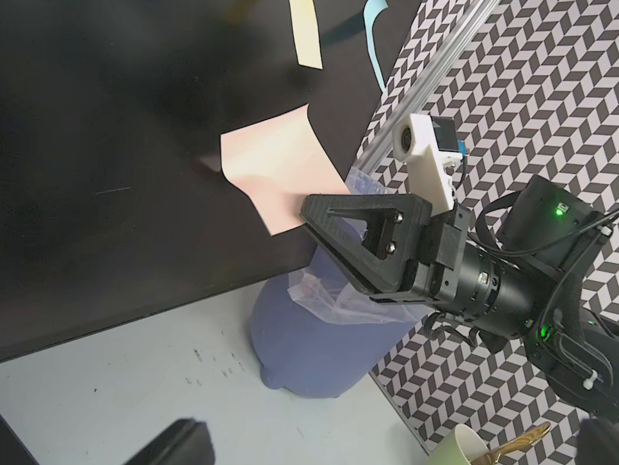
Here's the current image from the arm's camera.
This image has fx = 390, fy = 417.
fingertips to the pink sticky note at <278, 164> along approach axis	194 millimetres
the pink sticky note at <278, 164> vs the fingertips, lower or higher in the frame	Higher
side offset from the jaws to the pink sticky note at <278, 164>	Left: 61 millimetres
